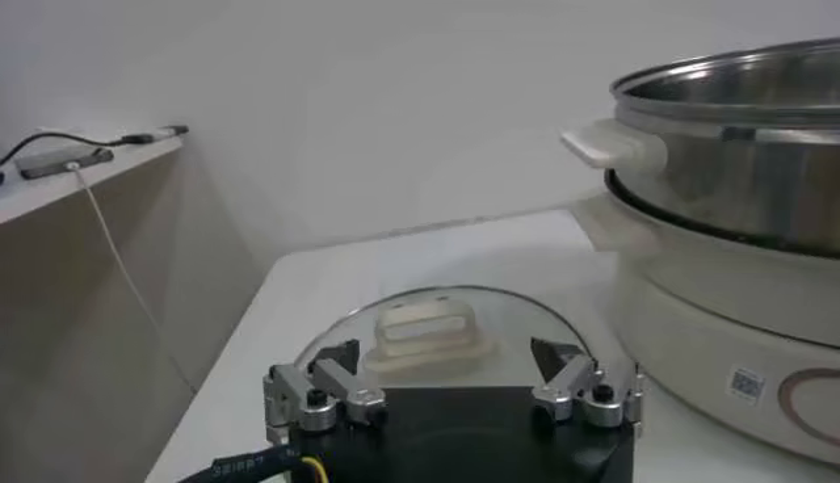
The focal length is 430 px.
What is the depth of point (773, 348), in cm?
24.8
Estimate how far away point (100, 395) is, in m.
0.825
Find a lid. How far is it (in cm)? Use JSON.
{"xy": [441, 336], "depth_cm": 37.9}
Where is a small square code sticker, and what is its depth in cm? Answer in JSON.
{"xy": [744, 381], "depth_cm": 26.6}
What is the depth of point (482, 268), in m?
0.560
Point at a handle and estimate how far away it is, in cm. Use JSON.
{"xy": [613, 146], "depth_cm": 27.7}
